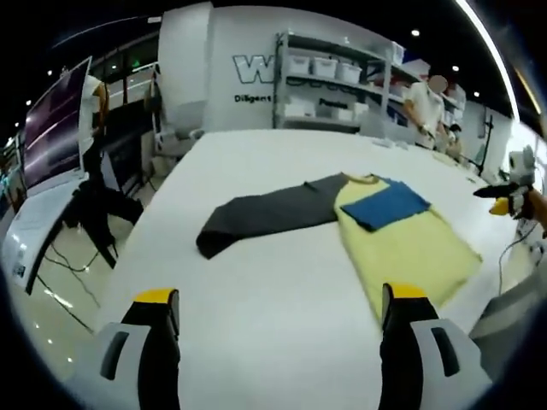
> Looking at this photo, what's the depth of the white bench seen at x=256, y=316? Use a full sentence.
From where the picture was taken, the white bench seen at x=256, y=316 is about 7.2 inches away.
> What is the distance between the camera and the surface at x=134, y=272? Use a full sentence.
The z-distance from the camera to the surface at x=134, y=272 is 8.0 inches.
> How much depth separates the surface at x=352, y=272 from the surface at x=246, y=68? Use a full sentence.
The difference in camera distance, the surface at x=246, y=68 minus the surface at x=352, y=272, is 69.8 inches.
> Does the surface at x=137, y=283 lie beyond 20 inches of the camera? Answer yes or no.
no
> What's the depth to the surface at x=264, y=125? Use a full sentence.
The camera sees the surface at x=264, y=125 at a depth of 99.5 inches.
> how about the surface at x=138, y=231, is it farther than 7 inches from the camera
Answer yes or no.
yes
> Camera distance of the surface at x=234, y=81? Use a full sentence.
The camera is separated from the surface at x=234, y=81 by 81.8 inches.
> If you measured straight from the surface at x=137, y=283 to the white bench seen at x=256, y=316 with a ruler, what would you get? Use a full sentence.
The straight-line distance between the surface at x=137, y=283 and the white bench seen at x=256, y=316 is 7.3 inches.
